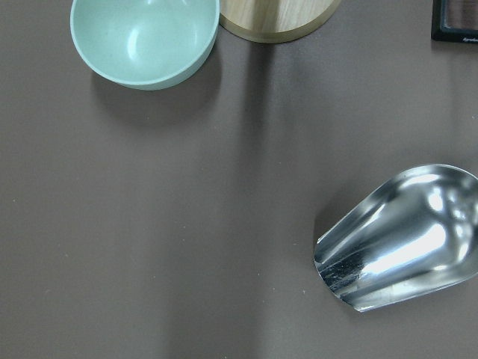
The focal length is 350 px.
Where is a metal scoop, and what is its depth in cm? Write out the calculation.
Position in the image: (405, 244)
Endpoints: (385, 182), (418, 296)
Size in pixels = sqrt((418 - 385)**2 + (296 - 182)**2) = 119 px
Real size ~ 9.9 cm
Depth = focal length * real size / size in pixels = 350 * 9.9 / 119 = 29.1 cm
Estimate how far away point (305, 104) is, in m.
0.34
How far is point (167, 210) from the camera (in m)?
0.34
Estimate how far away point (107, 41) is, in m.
0.34
